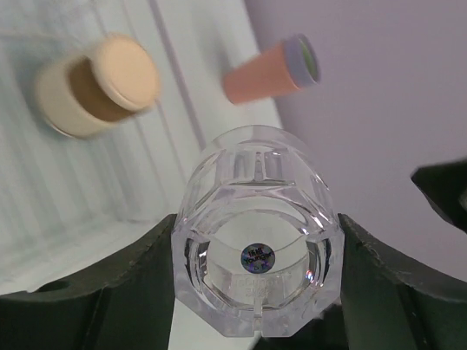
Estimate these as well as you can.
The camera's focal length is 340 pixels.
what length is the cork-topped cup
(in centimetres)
10.4

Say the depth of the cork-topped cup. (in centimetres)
26.5

